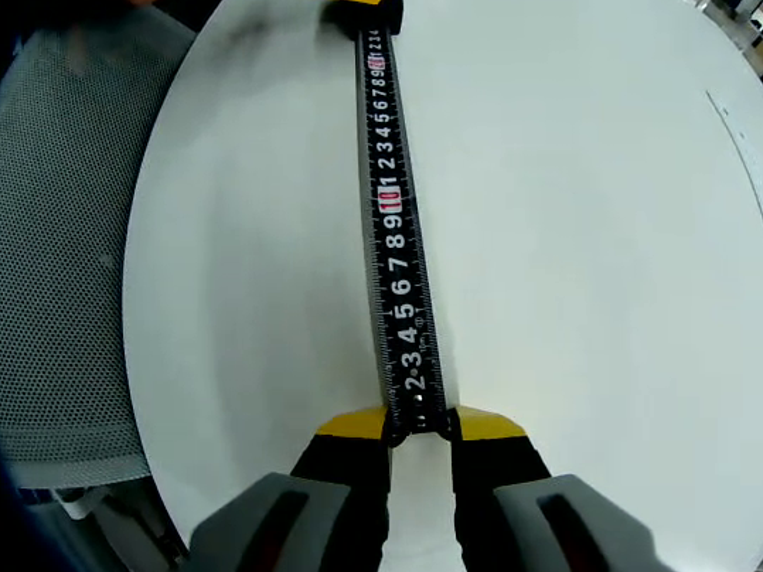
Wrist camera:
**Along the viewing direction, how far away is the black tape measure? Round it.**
12 cm

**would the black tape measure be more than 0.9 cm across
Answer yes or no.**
yes

